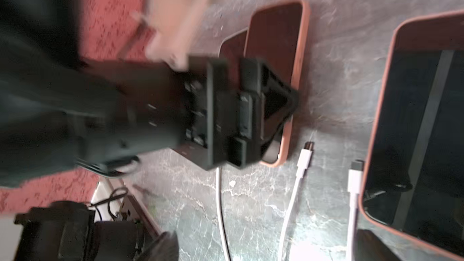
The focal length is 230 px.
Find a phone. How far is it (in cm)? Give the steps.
Location: (447, 120)
Edges: (428, 247), (460, 11)
Size in the image = sqrt((460 - 428)^2 + (247 - 11)^2) = 238 px
Actual size ≈ 14.9 cm
Distance from the camera = focal length * actual size / size in the image = 230 * 14.9 / 238 = 14.4 cm
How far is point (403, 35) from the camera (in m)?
0.180
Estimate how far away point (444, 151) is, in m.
0.144
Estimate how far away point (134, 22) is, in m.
0.574
